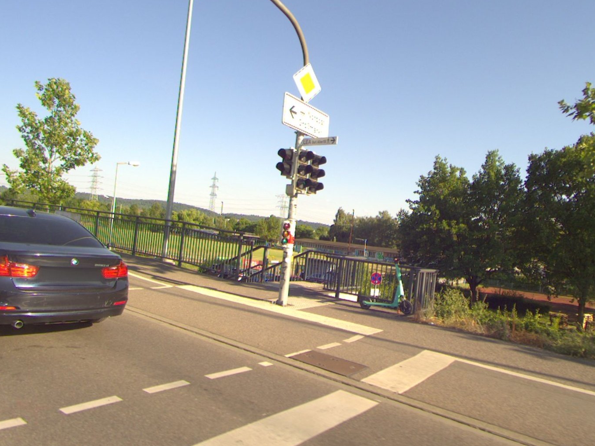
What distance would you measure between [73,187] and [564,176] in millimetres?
30159

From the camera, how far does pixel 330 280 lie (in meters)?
13.5

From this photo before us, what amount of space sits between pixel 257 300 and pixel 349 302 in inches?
89.2

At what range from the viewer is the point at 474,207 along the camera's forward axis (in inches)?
1315

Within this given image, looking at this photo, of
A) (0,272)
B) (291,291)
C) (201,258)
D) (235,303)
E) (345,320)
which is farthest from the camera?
(201,258)

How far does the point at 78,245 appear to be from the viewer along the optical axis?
5.42 meters

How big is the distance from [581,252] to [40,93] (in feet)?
116

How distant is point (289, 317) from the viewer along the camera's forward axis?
25.9 feet

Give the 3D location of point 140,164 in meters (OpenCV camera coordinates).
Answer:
(-9.34, -3.32, 27.33)

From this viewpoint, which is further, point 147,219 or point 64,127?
point 64,127

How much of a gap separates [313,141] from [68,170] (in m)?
17.4

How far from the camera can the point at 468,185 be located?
3539 cm

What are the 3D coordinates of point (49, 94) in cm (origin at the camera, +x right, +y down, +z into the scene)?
(-1127, -563, 2148)

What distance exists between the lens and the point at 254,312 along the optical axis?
8.11 m

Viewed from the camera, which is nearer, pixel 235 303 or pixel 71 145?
pixel 235 303

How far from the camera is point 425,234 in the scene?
115 feet

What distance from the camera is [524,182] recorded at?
109 feet

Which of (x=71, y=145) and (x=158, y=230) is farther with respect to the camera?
(x=71, y=145)

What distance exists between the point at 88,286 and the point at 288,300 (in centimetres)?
541

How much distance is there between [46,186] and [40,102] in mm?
4000

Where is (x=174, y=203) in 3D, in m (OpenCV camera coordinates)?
(-3.90, -0.59, 14.48)

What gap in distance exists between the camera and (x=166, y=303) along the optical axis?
835 centimetres

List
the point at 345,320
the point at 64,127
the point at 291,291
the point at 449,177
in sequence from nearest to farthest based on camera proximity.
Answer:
the point at 345,320 < the point at 291,291 < the point at 64,127 < the point at 449,177
